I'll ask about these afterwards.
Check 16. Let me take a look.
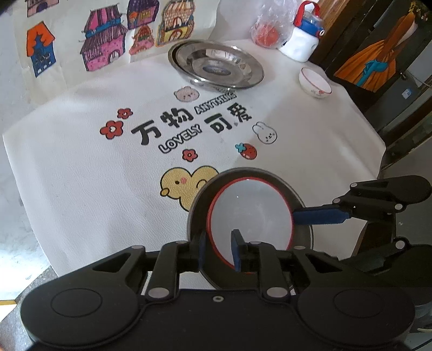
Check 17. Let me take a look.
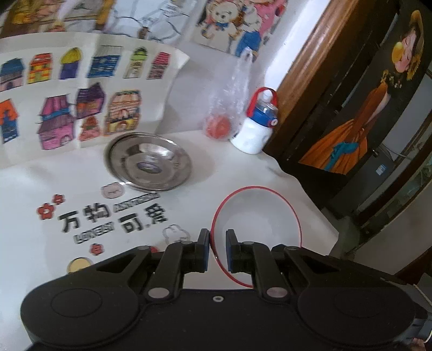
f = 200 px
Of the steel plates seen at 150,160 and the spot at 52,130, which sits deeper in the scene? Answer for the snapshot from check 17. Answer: the steel plates seen at 150,160
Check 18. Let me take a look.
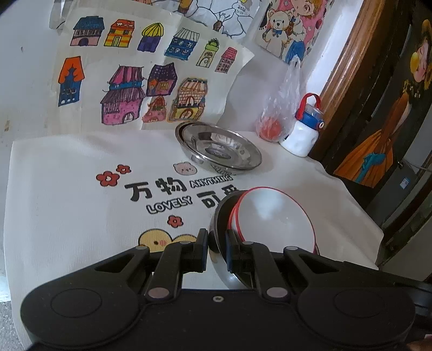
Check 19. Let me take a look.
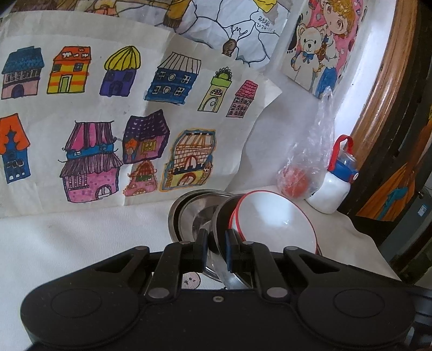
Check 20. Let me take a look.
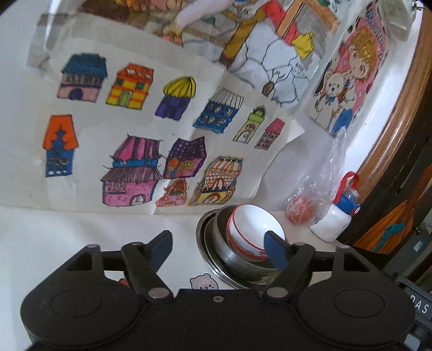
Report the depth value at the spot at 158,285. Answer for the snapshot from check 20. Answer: ~6.2 centimeters
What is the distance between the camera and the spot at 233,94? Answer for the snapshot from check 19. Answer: ~26.6 centimeters
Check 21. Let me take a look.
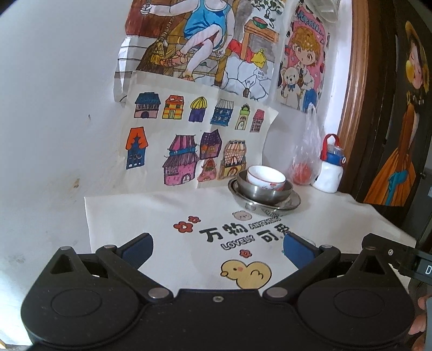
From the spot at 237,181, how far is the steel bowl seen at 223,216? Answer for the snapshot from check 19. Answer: ~23.5 centimeters
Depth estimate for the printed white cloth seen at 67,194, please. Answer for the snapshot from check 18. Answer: ~19.5 centimeters
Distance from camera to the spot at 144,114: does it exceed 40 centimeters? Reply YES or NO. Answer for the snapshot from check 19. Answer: NO
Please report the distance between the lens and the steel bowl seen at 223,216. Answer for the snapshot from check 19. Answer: ~17.3 centimeters
